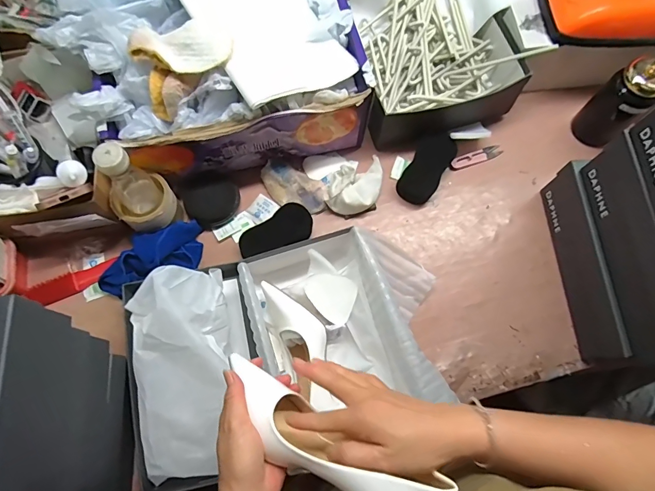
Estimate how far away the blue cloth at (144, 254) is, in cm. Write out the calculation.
Opposite edges: (98, 284), (201, 243)
True size: about 18.0 cm
Size in the image = sqrt((201 - 98)^2 + (284 - 243)^2) = 111 px
Focal length: about 390 px
Depth = focal length * true size / size in the image = 390 * 18.0 / 111 = 63.2 cm
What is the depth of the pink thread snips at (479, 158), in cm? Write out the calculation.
Opposite edges: (449, 167), (502, 149)
True size: about 10.1 cm
Size in the image = sqrt((502 - 449)^2 + (167 - 149)^2) = 56 px
Depth = focal length * true size / size in the image = 390 * 10.1 / 56 = 70.3 cm
